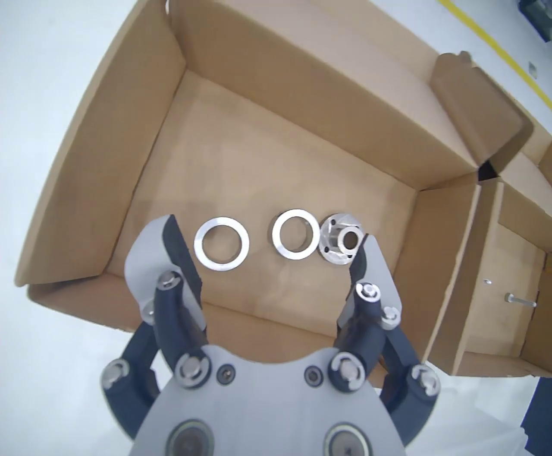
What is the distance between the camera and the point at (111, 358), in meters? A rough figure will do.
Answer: 0.18 meters.
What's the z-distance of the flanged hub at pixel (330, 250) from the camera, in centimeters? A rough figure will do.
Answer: 22 centimeters.
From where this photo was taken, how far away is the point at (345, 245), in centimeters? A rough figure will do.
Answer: 21 centimeters.
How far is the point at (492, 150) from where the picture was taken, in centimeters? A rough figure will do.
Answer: 18 centimeters.
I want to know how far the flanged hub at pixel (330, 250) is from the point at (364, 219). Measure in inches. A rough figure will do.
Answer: 2 inches.
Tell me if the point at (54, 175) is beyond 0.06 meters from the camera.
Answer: Yes.
